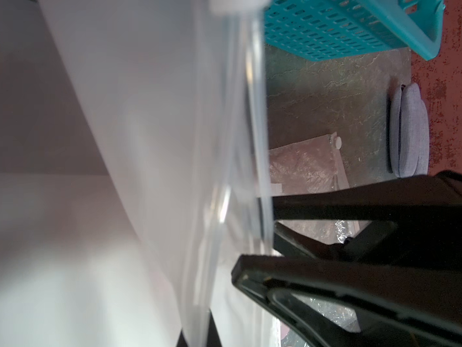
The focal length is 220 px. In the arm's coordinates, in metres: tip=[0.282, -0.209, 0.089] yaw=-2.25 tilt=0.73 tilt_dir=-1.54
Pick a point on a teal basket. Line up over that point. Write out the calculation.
Teal basket: at (319, 30)
Spot straight below the gripper: (141, 268)
Gap right in the picture ≈ 0.133 m
Gap up in the picture ≈ 0.174 m
Picture right, in the arm's axes = (cos(yaw), sin(yaw)) = (cos(-2.25), sin(-2.25)) = (-0.628, -0.778)
Picture up, in the arm's axes = (-sin(yaw), cos(yaw)) = (0.778, -0.628)
Move = gap right × picture right + gap up × picture up = 0.133 × (-0.628, -0.778) + 0.174 × (0.778, -0.628) = (0.052, -0.213) m
Goal = tip + move = (0.282, -0.209) + (0.052, -0.213) = (0.334, -0.422) m
Distance to move = √(0.052² + (-0.213)²) = 0.219 m
Lined up before moving (within 0.02 m)? 0.219 ≥ 0.02, so no
